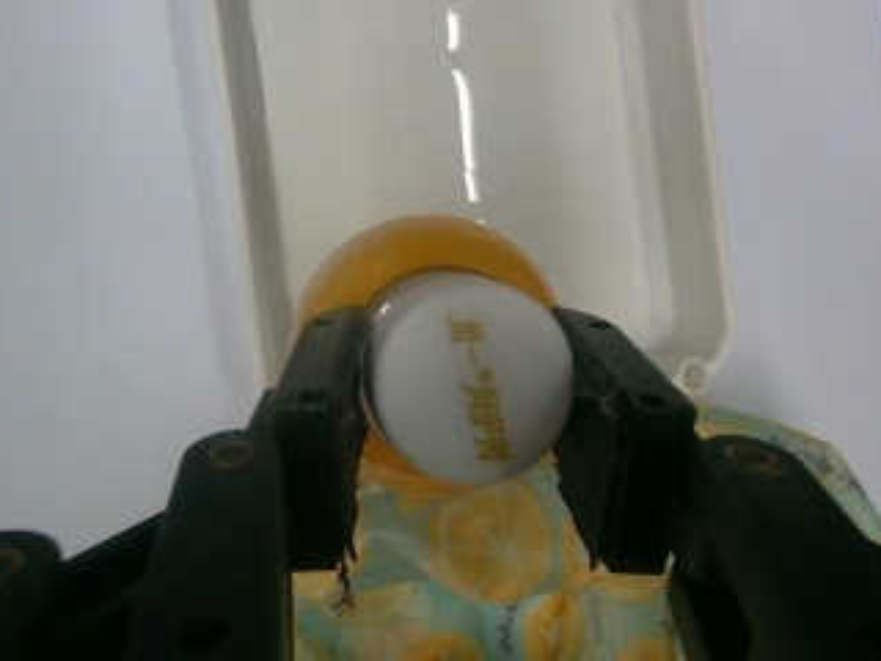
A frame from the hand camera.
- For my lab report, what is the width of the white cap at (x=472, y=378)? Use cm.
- 3.0 centimetres
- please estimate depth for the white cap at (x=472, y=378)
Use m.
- 0.088 metres
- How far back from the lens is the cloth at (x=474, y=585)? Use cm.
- 19.2 centimetres
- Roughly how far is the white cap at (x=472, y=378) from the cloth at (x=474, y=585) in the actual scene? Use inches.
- 5.1 inches
